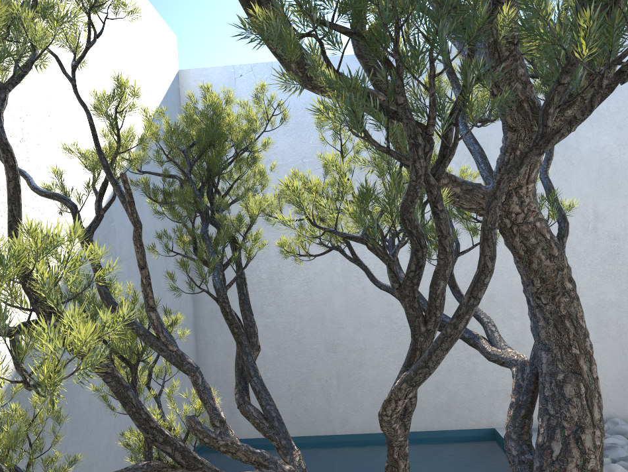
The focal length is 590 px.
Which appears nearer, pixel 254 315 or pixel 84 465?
pixel 84 465

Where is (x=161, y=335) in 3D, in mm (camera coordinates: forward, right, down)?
(1356, -355, 231)

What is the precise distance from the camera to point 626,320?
13.4 ft

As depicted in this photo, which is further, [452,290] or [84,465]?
[84,465]

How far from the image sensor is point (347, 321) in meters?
4.23

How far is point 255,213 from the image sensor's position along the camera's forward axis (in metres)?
1.82

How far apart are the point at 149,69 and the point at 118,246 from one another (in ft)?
4.33

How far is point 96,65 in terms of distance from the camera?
3.03 metres

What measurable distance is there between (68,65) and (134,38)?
3.12 ft

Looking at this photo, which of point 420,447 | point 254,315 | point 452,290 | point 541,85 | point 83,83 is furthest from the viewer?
point 254,315

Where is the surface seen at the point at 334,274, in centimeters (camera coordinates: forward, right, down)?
(427, 15, 28)

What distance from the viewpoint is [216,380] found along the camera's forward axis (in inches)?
169

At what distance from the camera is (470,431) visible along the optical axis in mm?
4110

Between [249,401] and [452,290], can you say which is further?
[452,290]

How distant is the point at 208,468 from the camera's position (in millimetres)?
1071

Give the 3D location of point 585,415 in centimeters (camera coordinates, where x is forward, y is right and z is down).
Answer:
(125, 59, 39)

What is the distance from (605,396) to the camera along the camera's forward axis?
159 inches

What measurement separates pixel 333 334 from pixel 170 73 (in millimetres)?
2190

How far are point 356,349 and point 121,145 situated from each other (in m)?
3.06

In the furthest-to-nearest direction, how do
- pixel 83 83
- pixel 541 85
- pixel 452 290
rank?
pixel 83 83
pixel 452 290
pixel 541 85

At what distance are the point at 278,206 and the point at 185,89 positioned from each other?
251 centimetres

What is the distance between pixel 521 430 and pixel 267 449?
9.98 feet

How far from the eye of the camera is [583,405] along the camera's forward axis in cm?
126
